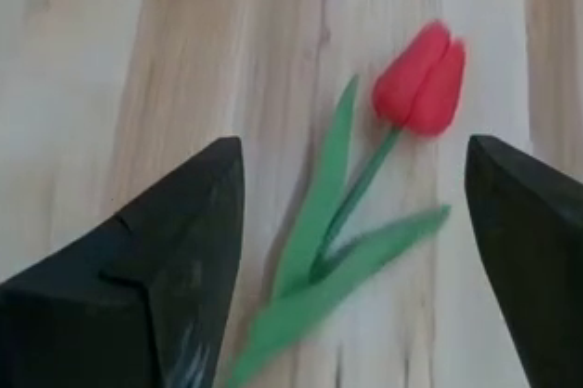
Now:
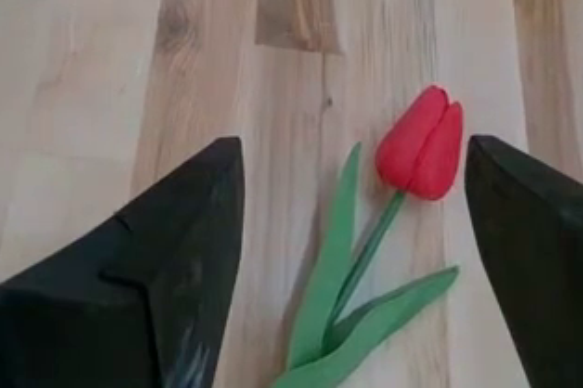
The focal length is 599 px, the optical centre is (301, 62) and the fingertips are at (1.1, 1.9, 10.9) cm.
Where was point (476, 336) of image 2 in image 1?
[463, 275]
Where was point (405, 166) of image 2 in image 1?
[403, 101]
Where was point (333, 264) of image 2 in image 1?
[324, 198]
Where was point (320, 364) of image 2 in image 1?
[306, 296]
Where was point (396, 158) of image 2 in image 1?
[394, 94]
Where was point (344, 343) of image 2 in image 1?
[331, 276]
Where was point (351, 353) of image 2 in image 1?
[338, 286]
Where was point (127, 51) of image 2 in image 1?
out of view
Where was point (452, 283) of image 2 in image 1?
[442, 222]
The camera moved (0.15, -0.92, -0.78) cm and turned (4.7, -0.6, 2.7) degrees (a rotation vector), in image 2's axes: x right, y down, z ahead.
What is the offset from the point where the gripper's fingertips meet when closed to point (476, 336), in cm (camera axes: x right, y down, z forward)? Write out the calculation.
In image 1: (463, 275)
Lens distortion: small, but the point shifts too little to triangulate reliably
Estimated depth ≈ 24.1 cm
Right of the camera = (x - centre x) * depth / focal length = (476 - 301) * 24.1 / 599 = 7.0 cm
Down from the camera = (y - centre y) * depth / focal length = (336 - 62) * 24.1 / 599 = 11.0 cm
Offset = (right, down, depth) - fingertips = (7.0, 11.0, 24.1) - (1.1, 1.9, 10.9) = (5.9, 9.1, 13.2) cm
Between the fingers? no
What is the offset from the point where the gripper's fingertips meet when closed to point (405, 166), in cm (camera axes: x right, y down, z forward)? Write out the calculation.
In image 1: (403, 101)
Lens distortion: small
Without the rotation = (403, 101) rotated by (-4.7, 0.6, -2.7) degrees = (413, 146)
Disparity in y = 146 - 166 = -20 px
Pixels from centre = 146 - 62 = 84 px
Depth = (focal length * move down - pixels from centre * move ahead) / disparity = (599 * (-0.92) - 84 * (-0.78)) / (-20) = (-551.08 - (-65.52)) / (-20) = -485.56 / (-20) = 24.3 cm
Right of the camera = (x - centre x) * depth / focal length = (405 - 301) * 24.3 / 599 = 4.2 cm
Down from the camera = (y - centre y) * depth / focal length = (166 - 62) * 24.3 / 599 = 4.2 cm
Offset = (right, down, depth) - fingertips = (4.2, 4.2, 24.3) - (1.1, 1.9, 10.9) = (3.1, 2.3, 13.4) cm
Between the fingers? no
